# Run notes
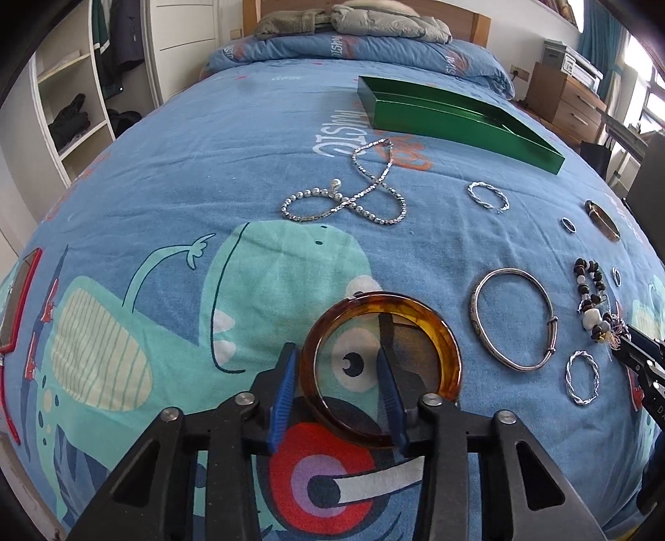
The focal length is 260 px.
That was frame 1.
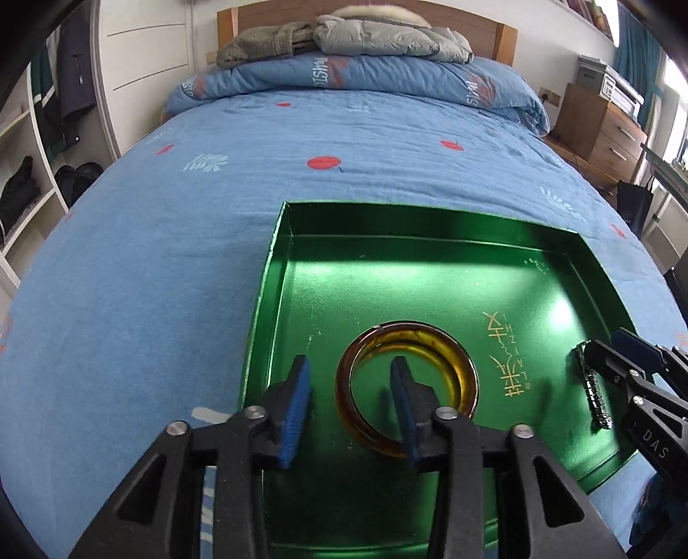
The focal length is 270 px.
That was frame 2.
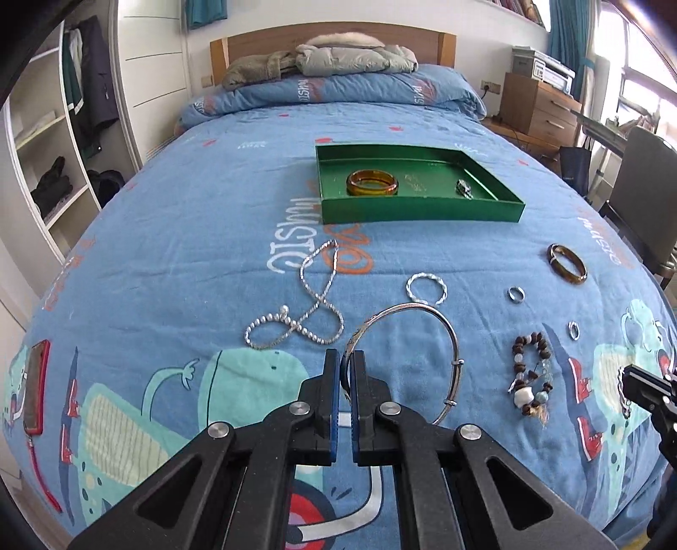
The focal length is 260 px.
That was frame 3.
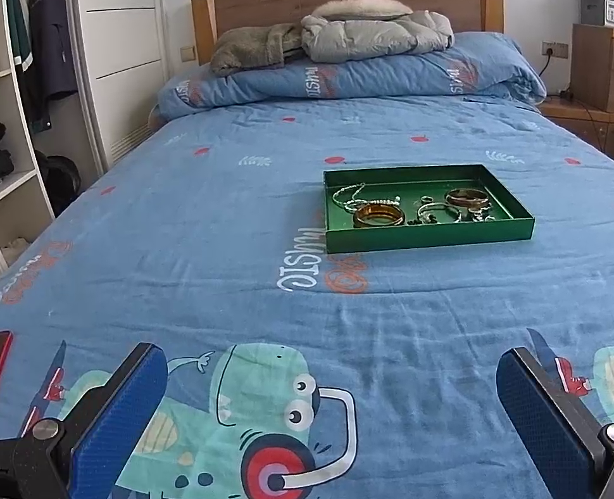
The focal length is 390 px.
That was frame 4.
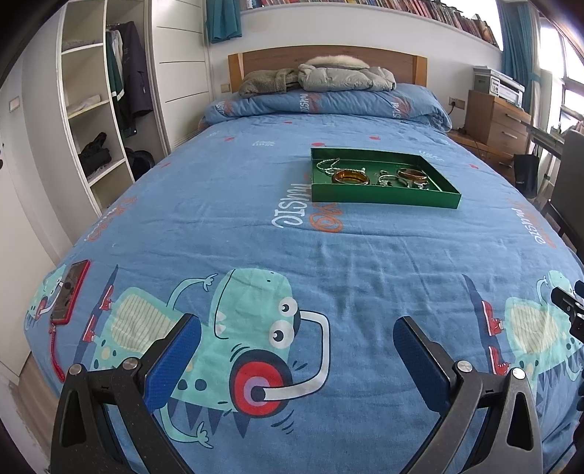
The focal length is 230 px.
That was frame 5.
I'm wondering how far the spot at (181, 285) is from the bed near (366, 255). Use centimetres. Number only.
25.0
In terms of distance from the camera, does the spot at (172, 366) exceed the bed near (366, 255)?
no
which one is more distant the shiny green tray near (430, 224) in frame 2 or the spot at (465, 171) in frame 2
spot at (465, 171) in frame 2
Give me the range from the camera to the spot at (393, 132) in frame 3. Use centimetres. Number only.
61.4
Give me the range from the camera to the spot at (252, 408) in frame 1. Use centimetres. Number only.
7.0
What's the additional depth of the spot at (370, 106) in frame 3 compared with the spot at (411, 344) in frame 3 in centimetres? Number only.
69.7
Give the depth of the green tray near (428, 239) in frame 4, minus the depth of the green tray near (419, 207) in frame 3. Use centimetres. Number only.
20.1
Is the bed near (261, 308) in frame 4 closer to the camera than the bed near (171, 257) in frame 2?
no
